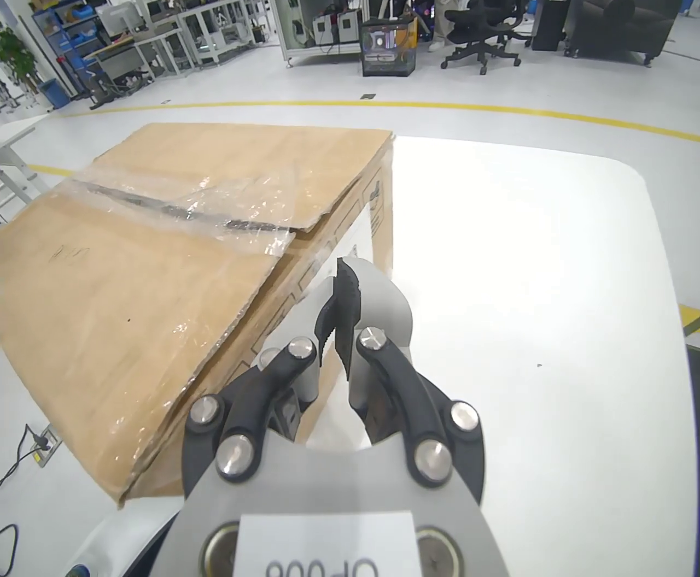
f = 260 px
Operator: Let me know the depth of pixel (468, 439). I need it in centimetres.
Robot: 6.3 centimetres
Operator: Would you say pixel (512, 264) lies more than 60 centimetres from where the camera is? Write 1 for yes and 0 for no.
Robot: 0
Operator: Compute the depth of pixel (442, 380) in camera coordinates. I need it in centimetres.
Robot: 23.6 centimetres
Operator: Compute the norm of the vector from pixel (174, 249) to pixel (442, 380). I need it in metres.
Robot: 0.233 metres
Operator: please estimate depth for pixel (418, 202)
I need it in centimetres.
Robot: 38.0 centimetres
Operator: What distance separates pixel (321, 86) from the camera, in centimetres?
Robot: 242.2 centimetres
